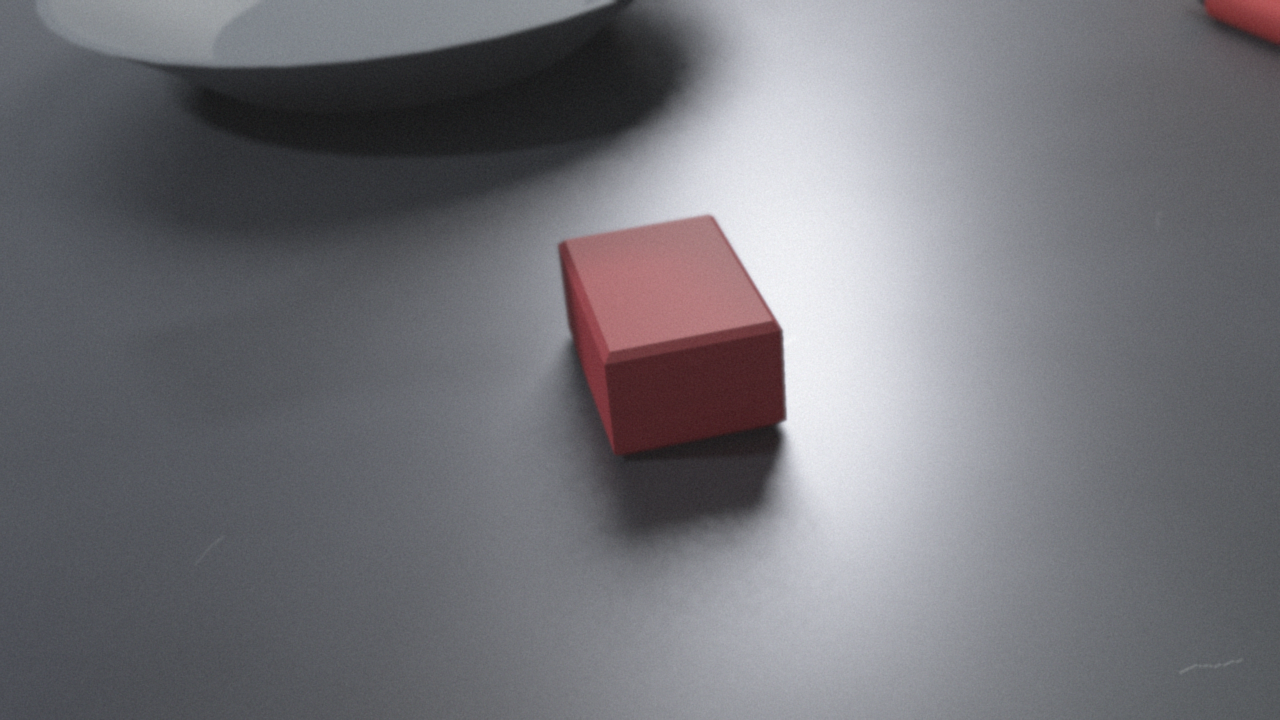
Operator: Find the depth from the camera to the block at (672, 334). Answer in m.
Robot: about 0.216 meters
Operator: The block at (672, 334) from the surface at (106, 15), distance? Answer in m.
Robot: about 0.219 meters
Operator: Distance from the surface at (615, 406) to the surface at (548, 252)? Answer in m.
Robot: about 0.069 meters
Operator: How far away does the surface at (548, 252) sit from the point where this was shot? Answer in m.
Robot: about 0.279 meters
